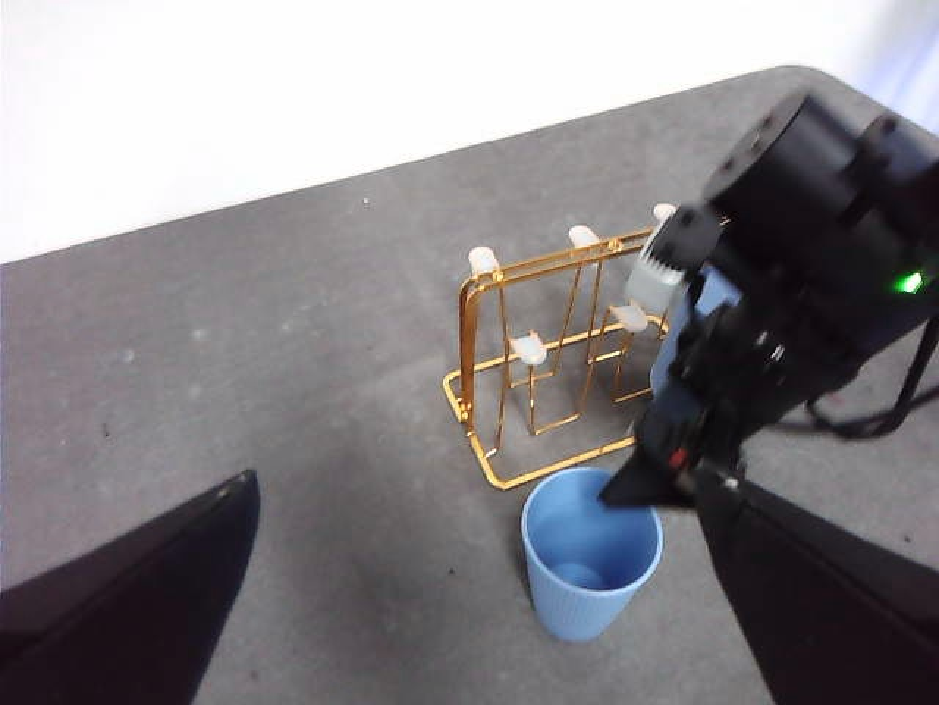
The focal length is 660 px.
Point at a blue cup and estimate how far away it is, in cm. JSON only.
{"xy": [592, 554], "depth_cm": 47.7}
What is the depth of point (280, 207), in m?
0.791
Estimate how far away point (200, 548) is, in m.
0.106
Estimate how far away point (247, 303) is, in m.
0.687
